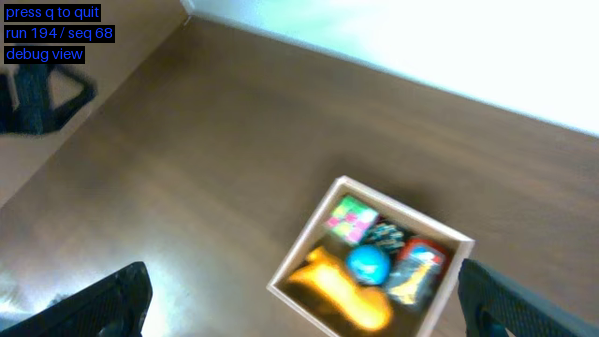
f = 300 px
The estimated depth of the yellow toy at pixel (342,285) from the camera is 411mm.
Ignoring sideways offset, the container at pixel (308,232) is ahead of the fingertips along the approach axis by 278mm.
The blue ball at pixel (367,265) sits 425mm from the camera.
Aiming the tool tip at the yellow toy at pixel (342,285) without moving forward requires 60mm to the right and 245mm down.
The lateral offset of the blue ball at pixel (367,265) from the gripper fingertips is 97mm to the right.
